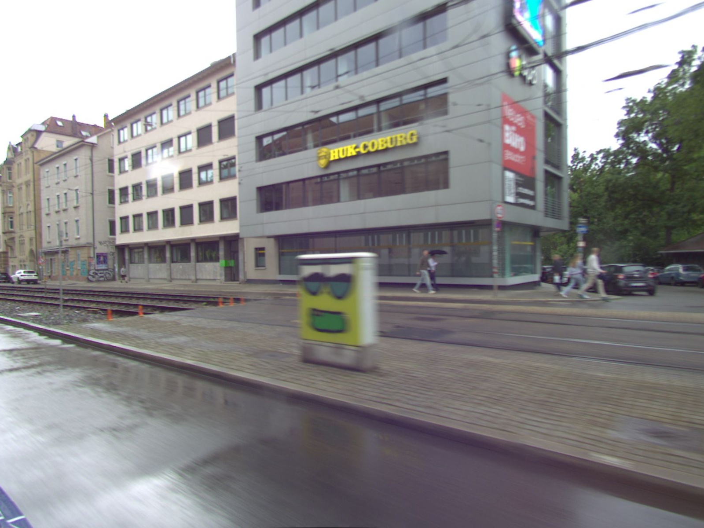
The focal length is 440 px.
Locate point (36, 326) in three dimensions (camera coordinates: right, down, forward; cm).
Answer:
(-741, 144, 993)

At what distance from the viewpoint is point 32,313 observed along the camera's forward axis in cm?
1201

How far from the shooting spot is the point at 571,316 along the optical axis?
33.8 feet

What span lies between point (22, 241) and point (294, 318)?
68492mm

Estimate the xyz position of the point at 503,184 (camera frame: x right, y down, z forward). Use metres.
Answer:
(6.09, -3.14, 18.10)

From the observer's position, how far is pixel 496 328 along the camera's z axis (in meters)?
8.18

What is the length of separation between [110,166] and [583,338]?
55.5m

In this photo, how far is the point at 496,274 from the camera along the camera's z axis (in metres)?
20.5

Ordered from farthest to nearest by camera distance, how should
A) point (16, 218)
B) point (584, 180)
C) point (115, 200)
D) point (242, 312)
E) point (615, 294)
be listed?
point (16, 218) > point (584, 180) > point (115, 200) > point (615, 294) > point (242, 312)

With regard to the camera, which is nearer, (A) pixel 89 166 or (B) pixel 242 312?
(B) pixel 242 312

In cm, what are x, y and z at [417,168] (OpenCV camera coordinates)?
(341, -486, 2331)

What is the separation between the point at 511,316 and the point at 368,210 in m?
12.1

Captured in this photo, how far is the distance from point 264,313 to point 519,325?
5.84 metres

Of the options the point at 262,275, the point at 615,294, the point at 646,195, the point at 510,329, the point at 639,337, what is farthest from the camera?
the point at 646,195

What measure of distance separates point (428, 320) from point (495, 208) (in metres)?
9.40

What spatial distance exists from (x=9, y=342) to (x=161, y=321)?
270 centimetres

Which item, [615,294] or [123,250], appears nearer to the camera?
[615,294]

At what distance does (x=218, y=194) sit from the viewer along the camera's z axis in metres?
33.9

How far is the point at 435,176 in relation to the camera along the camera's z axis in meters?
24.2

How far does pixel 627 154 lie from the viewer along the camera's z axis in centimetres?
4598

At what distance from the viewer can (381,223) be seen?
20.8 metres

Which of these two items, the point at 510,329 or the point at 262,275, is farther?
the point at 262,275

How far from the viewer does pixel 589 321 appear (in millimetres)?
9325
